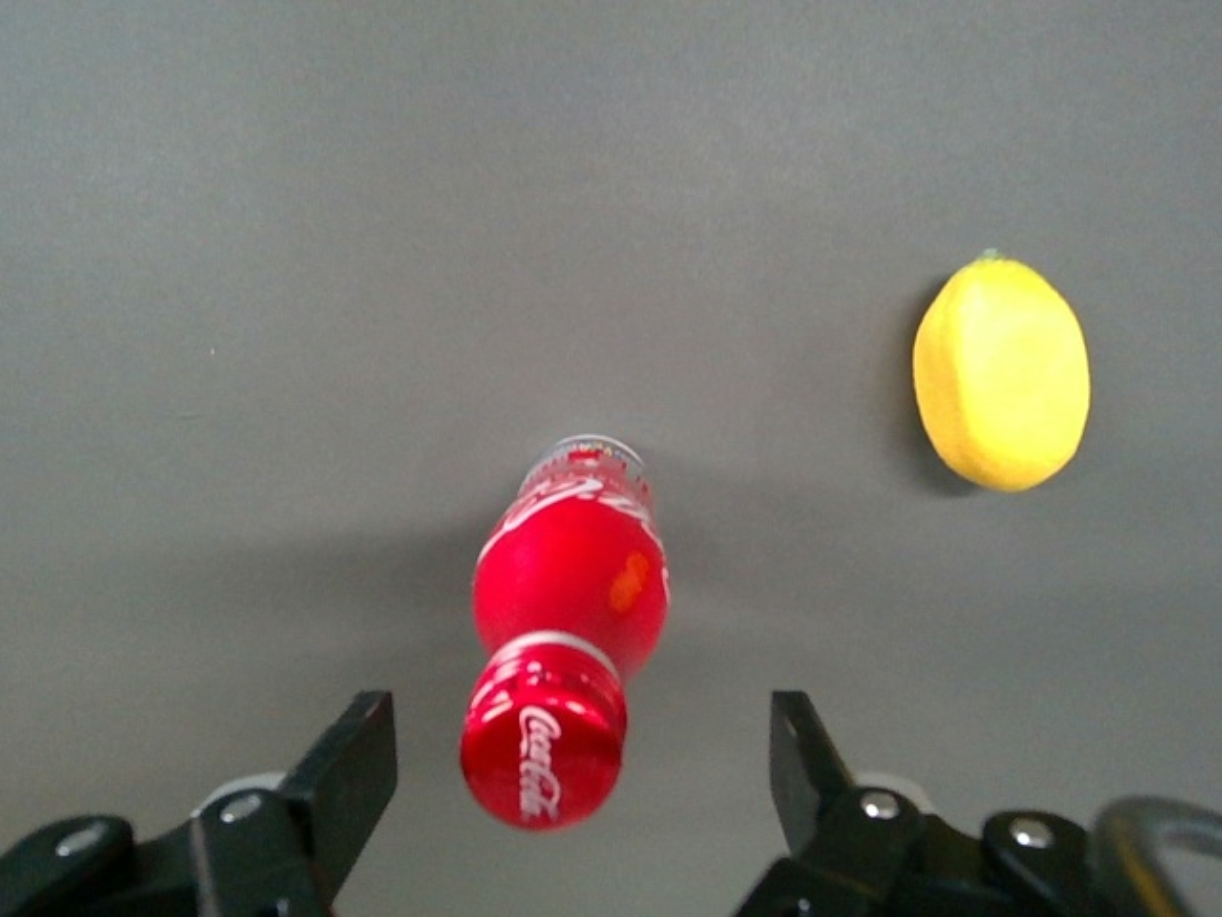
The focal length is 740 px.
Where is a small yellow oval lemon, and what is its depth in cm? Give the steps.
Location: (999, 352)
Opposite edges: (1001, 256), (1001, 490)
Size in pixels = 490 - 256 = 234 px
Actual size ≈ 8.5 cm
Depth = focal length * actual size / size in pixels = 740 * 8.5 / 234 = 26.9 cm
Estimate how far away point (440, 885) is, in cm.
32.5
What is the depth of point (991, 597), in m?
0.309
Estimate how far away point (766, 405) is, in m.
0.293
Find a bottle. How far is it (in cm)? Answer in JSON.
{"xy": [569, 593], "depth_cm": 14.9}
